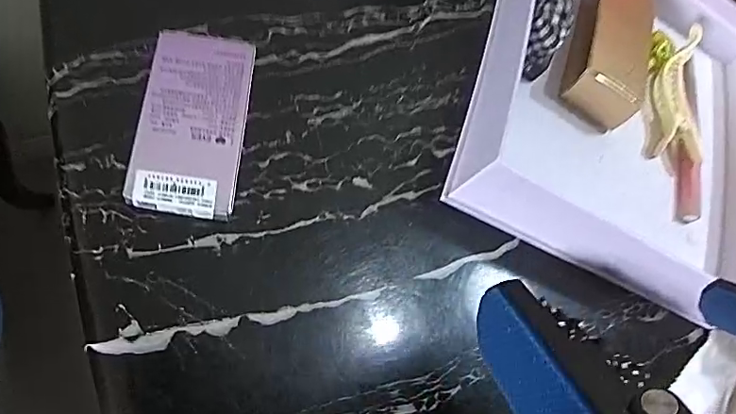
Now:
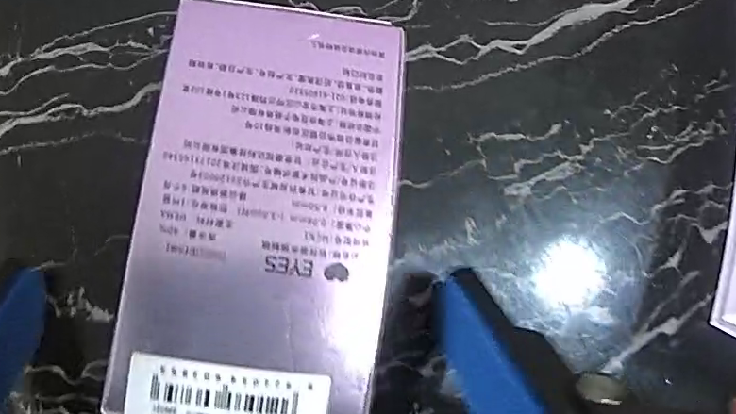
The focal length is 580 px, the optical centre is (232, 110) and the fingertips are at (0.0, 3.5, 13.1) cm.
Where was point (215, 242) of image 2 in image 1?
[172, 127]
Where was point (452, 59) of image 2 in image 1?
[285, 62]
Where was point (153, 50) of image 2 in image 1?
[146, 55]
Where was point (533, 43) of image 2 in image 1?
[331, 55]
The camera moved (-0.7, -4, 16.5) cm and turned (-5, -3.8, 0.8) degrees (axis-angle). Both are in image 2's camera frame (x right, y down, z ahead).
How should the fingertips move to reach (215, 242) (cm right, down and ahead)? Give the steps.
Match in image 1: (172, 127)
Lens distortion: small
Without the rotation = (172, 127) rotated by (5, 3.8, -0.8) degrees = (211, 77)
Parallax in y = 77 − 242 = -165 px
Pixels from centre = 77 − 110 = -33 px
Depth = (focal length × move down − pixels from centre × move ahead) ÷ parallax = (580 × (-4) − (-33) × 16.5) ÷ (-165) = (-2320 − (-544.5)) ÷ (-165) = -1775.5 ÷ (-165) = 10.8 cm
Right of the camera = (x − centre x) × depth ÷ focal length = (215 − 232) × 10.8 ÷ 580 = -0.3 cm
Down from the camera = (y − centre y) × depth ÷ focal length = (242 − 110) × 10.8 ÷ 580 = 2.5 cm
Offset = (right, down, depth) − fingertips = (-0.3, 2.5, 10.8) − (0.0, 3.5, 13.1) = (-0.3, -1.0, -2.3) cm
Is that point where the fingertips would close? maybe
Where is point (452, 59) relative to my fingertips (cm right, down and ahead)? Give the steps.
Match in image 1: (285, 62)
Lens distortion: too large to triangulate
Depth ≈ 13.7 cm
Right of the camera ≈ 5.5 cm
Down from the camera ≈ -1.3 cm
Offset = (right, down, depth) − fingertips = (5.5, -1.3, 13.7) − (0.0, 3.5, 13.1) = (5.5, -4.8, 0.6) cm
Is that point where the fingertips would close? no
